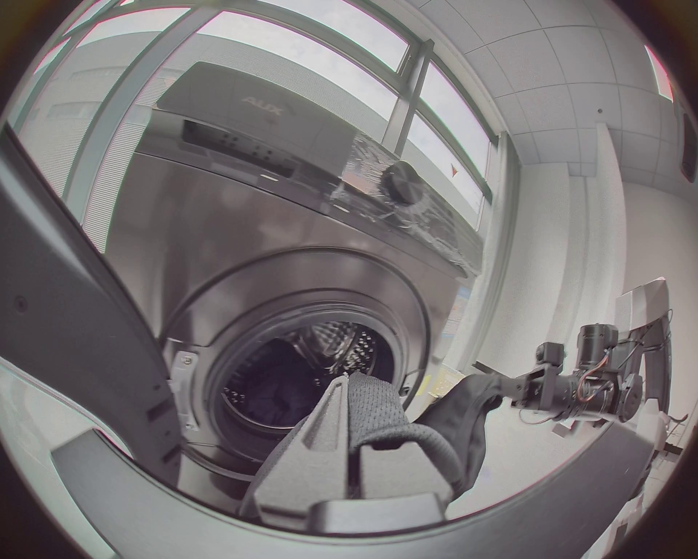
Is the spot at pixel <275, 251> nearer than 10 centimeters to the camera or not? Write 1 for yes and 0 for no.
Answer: 0
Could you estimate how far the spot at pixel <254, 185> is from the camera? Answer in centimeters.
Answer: 15.2 centimeters
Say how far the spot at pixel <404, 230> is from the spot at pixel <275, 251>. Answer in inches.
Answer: 6.4 inches
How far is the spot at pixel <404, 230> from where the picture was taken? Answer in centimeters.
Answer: 23.9 centimeters
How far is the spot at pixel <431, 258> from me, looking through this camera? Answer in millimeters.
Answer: 281 millimeters
